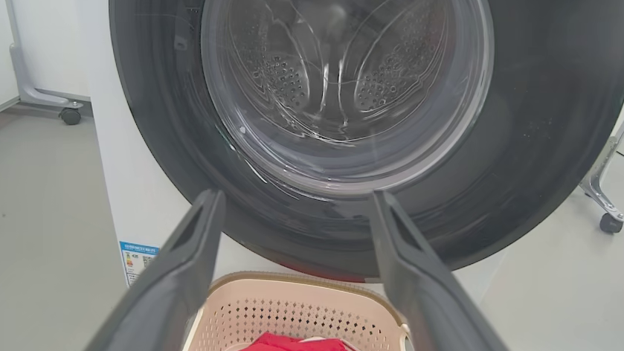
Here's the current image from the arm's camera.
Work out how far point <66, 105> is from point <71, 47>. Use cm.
16.8cm.
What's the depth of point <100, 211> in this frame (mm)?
714mm.
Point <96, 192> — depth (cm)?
76.0cm.
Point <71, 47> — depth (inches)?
36.4in.
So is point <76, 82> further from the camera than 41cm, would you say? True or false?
True.
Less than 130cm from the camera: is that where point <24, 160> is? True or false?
True.
